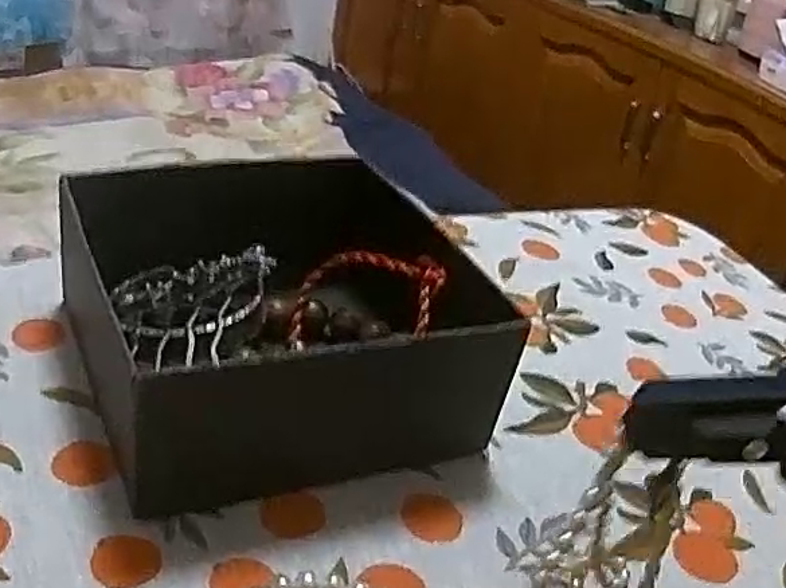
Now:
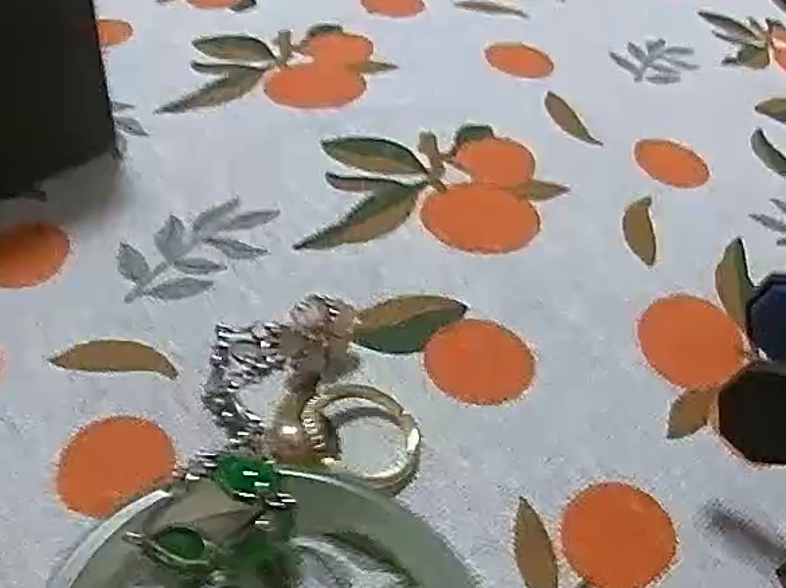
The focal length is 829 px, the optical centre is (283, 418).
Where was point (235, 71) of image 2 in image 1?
[552, 409]
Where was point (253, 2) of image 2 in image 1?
[554, 347]
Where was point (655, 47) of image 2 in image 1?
out of view
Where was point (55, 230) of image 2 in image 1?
[450, 505]
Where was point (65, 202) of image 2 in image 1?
[453, 484]
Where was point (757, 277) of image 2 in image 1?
out of view
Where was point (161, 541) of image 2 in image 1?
out of view
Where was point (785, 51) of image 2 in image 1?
out of view
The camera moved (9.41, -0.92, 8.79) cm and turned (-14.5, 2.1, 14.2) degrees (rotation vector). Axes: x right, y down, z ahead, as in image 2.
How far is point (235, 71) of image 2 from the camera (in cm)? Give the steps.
Same point in image 1: (552, 409)
Lens distortion: too large to triangulate
Estimated depth ≈ 21.8 cm
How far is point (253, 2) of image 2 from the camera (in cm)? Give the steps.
Same point in image 1: (554, 347)
Lens distortion: too large to triangulate
Estimated depth ≈ 24.4 cm
